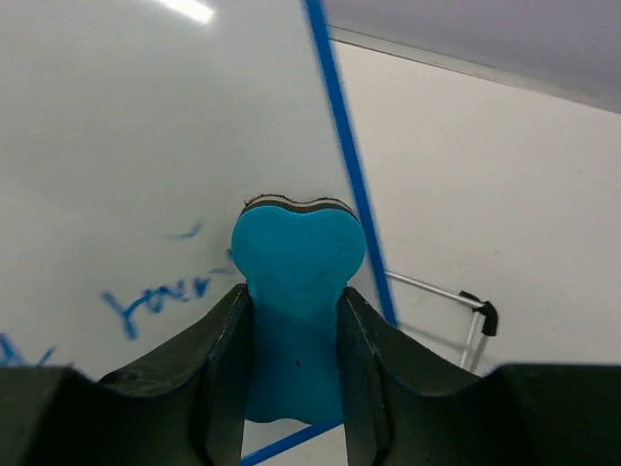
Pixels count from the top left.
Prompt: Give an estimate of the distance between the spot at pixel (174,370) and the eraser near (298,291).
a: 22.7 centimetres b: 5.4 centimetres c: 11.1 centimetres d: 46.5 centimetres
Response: b

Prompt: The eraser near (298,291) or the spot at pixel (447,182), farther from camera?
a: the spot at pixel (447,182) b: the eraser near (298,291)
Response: a

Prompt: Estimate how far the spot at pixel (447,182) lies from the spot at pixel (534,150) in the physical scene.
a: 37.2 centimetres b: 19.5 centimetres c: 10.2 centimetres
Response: c

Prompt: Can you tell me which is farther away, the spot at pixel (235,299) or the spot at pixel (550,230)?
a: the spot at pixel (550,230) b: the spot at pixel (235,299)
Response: a

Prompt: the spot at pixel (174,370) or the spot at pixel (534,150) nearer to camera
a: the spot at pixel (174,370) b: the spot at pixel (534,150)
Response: a

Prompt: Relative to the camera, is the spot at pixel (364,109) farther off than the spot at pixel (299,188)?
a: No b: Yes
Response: b

